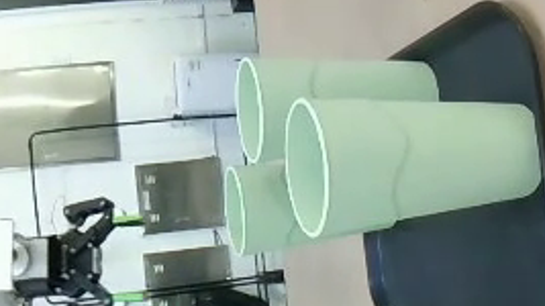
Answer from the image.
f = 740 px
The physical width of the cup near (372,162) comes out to 7.1 cm.
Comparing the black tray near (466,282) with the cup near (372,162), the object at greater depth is the black tray.
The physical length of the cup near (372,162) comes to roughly 17.0 cm.
